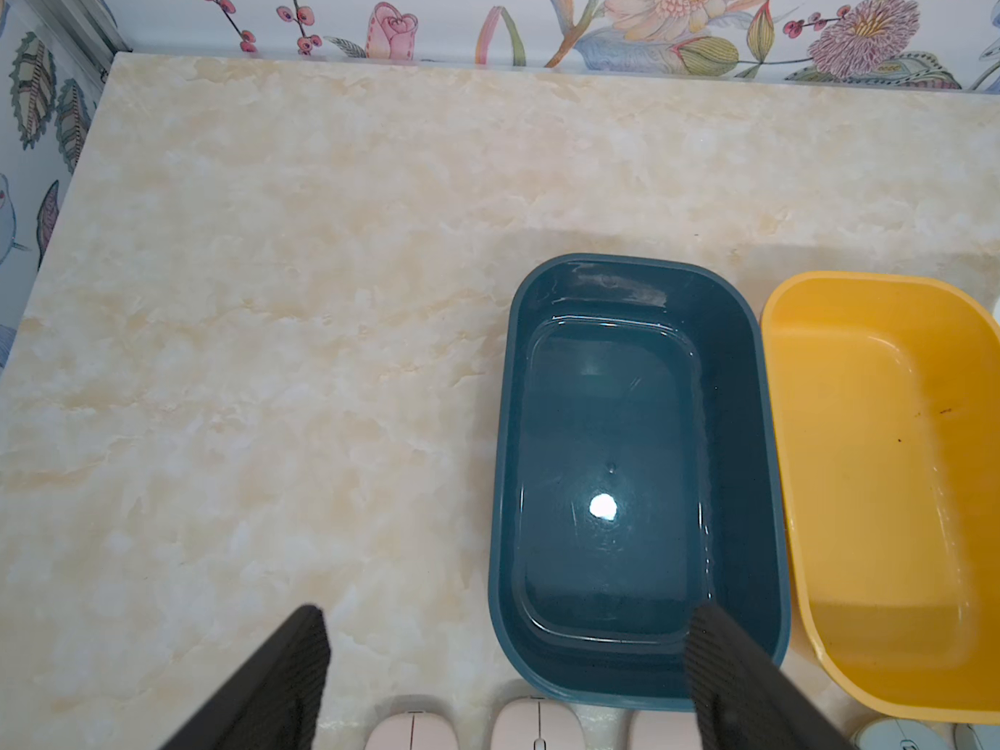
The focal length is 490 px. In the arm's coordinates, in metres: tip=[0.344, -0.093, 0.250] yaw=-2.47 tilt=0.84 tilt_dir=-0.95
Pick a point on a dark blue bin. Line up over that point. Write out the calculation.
Dark blue bin: pixel (635, 494)
Where the gripper would land: (492, 590)
Error right in the picture ≈ 0.100 m
Error up in the picture ≈ 0.053 m
Picture right, in the arm's axes = (cos(yaw), sin(yaw)) = (cos(-2.47), sin(-2.47)) = (-0.783, -0.622)
Picture up, in the arm's axes = (-sin(yaw), cos(yaw)) = (0.622, -0.783)
Move = error right × picture right + error up × picture up = 0.100 × (-0.783, -0.622) + 0.053 × (0.622, -0.783) = (-0.045, -0.104) m
New position = tip + move = (0.344, -0.093) + (-0.045, -0.104) = (0.299, -0.197) m
Distance to move = √((-0.045)² + (-0.104)²) = 0.113 m
Lined up before moving (within 0.02 m)? 0.113 ≥ 0.02, so no
